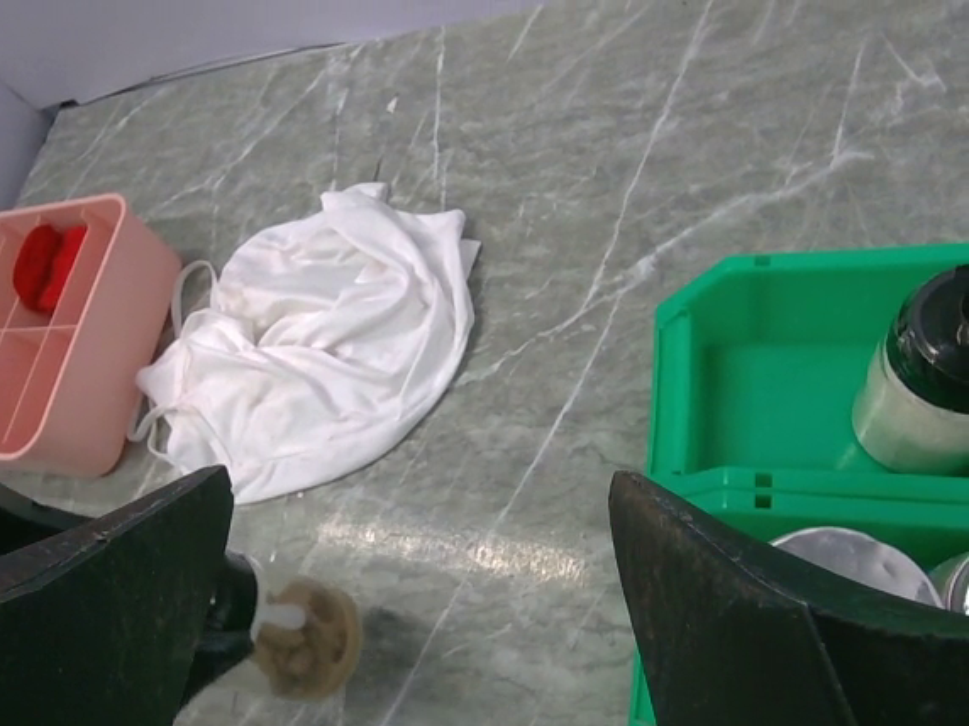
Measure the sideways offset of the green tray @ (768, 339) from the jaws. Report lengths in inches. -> It's 7.6 inches right.
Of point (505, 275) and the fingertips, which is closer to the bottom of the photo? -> The fingertips are nearer the bottom of the photo than point (505, 275).
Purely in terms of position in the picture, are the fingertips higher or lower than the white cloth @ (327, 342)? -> The fingertips are lower in the picture.
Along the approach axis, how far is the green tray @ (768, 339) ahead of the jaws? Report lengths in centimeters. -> Roughly 19.3 centimeters ahead of the tips.
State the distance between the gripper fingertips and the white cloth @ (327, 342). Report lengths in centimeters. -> Close to 35.4 centimeters.
